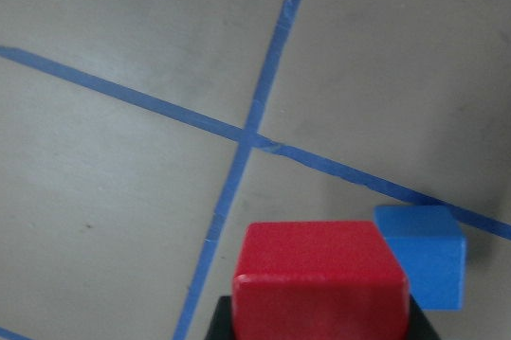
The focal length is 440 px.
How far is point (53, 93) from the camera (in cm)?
31.1
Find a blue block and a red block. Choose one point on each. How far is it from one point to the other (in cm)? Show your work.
Blue block: at (426, 240), depth ~ 25.4 cm
Red block: at (320, 287), depth ~ 13.0 cm
Offset in the image plane ~ 7.2 cm
Depth offset = 25.4 - 13.0 = 12.4 cm
Total distance = sqrt(offset in the image plane**2 + depth offset**2) = sqrt(7.2**2 + 12.4**2) = 14.3 cm
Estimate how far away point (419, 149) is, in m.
0.291
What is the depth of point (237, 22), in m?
0.283
